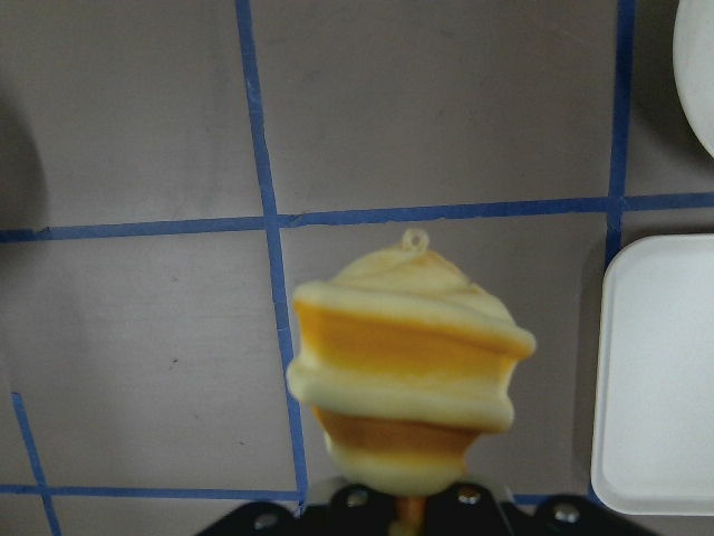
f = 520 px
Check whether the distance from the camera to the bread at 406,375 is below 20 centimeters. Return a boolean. true
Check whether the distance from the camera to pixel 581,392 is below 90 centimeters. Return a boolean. true
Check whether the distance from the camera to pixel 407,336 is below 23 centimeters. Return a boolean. true
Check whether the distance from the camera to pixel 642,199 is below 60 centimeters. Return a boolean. true
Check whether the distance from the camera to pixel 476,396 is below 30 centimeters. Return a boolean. true
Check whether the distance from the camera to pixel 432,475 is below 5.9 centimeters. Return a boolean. false
